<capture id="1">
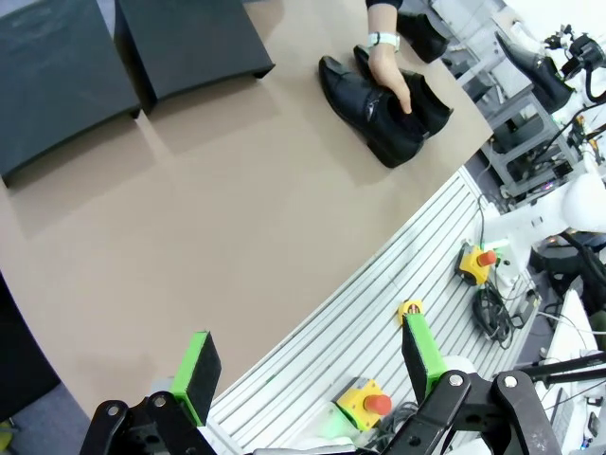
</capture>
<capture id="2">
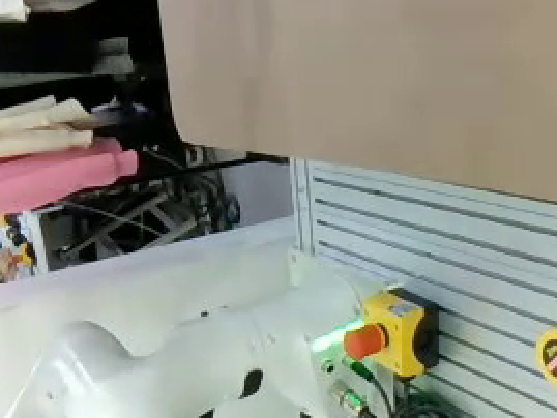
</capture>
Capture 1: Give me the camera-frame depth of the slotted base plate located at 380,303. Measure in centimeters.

approx. 71.9 centimetres

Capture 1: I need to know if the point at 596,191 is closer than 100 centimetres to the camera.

yes

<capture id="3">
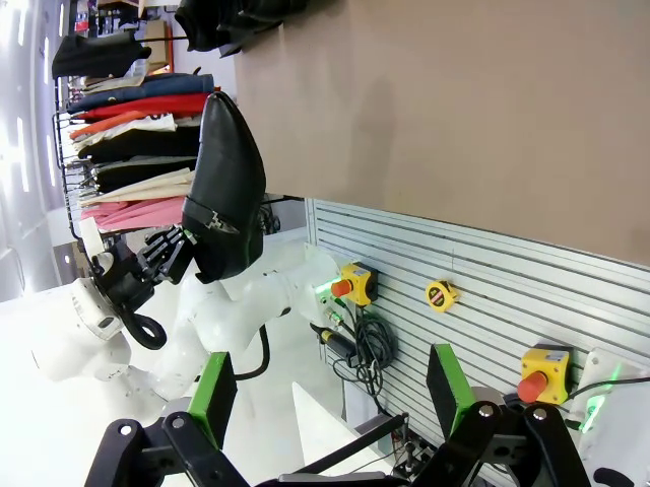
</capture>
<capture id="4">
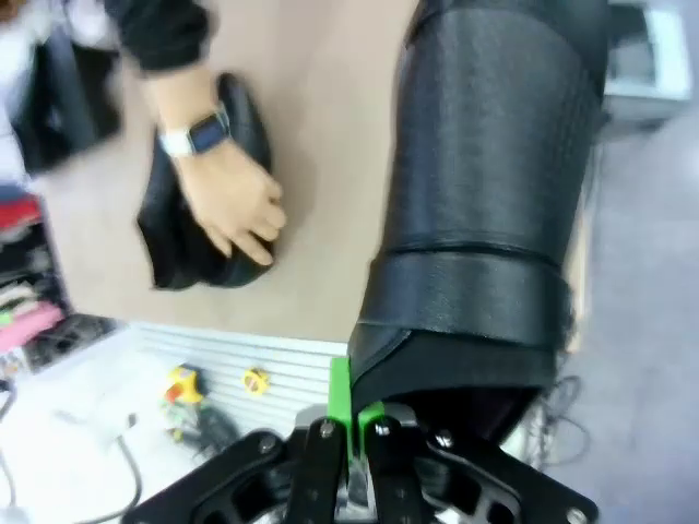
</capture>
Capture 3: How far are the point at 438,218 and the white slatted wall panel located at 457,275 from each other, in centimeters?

approx. 20.9 centimetres

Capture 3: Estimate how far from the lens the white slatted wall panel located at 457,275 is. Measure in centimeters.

approx. 66.0 centimetres

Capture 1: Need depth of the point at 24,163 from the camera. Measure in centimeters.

approx. 30.8 centimetres

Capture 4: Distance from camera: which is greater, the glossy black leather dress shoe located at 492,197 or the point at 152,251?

the point at 152,251

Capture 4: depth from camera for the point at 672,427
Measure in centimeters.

approx. 106.6 centimetres

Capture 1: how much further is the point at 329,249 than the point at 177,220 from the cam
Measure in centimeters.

approx. 9.4 centimetres

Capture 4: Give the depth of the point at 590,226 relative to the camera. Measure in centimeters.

approx. 106.9 centimetres

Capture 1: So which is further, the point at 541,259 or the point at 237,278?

the point at 541,259

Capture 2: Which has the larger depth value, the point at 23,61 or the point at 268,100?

the point at 23,61

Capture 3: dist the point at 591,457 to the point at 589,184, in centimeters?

approx. 44.6 centimetres

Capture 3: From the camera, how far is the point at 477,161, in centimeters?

approx. 41.7 centimetres

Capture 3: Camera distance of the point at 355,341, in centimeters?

approx. 94.5 centimetres

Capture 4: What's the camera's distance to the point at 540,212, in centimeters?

approx. 10.3 centimetres

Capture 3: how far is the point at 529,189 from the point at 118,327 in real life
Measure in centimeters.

approx. 54.9 centimetres

